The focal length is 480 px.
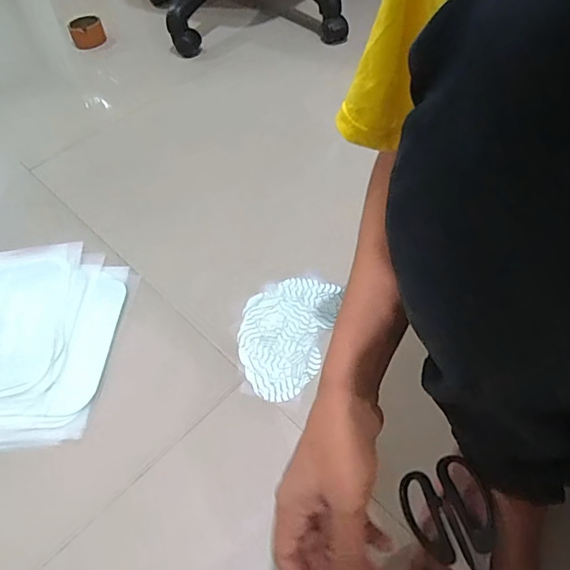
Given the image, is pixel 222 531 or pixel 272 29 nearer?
pixel 222 531

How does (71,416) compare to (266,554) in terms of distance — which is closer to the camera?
(266,554)

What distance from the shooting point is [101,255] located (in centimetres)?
70.4

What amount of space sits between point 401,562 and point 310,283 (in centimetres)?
32.1

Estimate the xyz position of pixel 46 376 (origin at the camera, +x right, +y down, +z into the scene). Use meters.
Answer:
(-0.288, 0.110, 0.581)

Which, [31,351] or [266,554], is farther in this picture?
[31,351]

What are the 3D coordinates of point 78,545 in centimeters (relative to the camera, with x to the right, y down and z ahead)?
(-20.2, 25.1, 48.5)

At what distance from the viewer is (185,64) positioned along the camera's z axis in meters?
1.06

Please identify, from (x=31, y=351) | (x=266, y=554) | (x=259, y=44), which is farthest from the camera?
(x=259, y=44)

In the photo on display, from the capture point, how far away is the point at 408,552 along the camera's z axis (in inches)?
18.58

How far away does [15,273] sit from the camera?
0.68 metres

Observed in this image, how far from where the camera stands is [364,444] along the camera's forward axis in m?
0.37

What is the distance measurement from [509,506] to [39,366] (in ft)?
1.70

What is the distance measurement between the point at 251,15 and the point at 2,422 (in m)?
1.08

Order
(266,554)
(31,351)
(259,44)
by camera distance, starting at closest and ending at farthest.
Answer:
(266,554), (31,351), (259,44)

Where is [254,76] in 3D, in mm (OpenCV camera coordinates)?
(-75, -509, 1130)

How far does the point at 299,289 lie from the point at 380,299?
0.863 ft

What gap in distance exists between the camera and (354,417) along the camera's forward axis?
1.235 feet

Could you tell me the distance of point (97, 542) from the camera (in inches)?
19.16

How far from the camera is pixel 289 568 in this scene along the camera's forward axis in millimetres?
401

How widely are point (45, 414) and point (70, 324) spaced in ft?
0.40

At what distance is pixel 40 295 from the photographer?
65.9 cm
